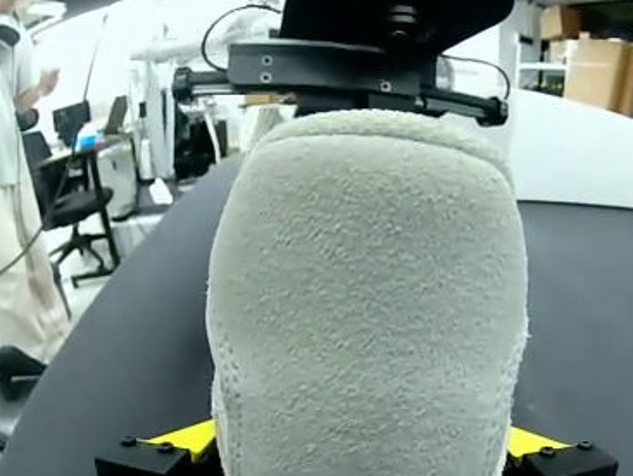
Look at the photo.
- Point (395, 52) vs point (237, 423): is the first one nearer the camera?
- No
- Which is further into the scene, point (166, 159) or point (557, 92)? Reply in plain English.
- Between point (166, 159) and point (557, 92), the one lying at greater depth is point (557, 92).
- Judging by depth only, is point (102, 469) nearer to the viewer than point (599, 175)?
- Yes
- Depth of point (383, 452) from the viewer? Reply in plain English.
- Point (383, 452) lies at roughly 5.3 centimetres from the camera.
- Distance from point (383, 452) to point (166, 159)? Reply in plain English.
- A straight line from point (166, 159) to point (383, 452) would be 221.4 centimetres long.
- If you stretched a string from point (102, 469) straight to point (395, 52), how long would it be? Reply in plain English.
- The actual distance between point (102, 469) and point (395, 52) is close to 17.2 centimetres.
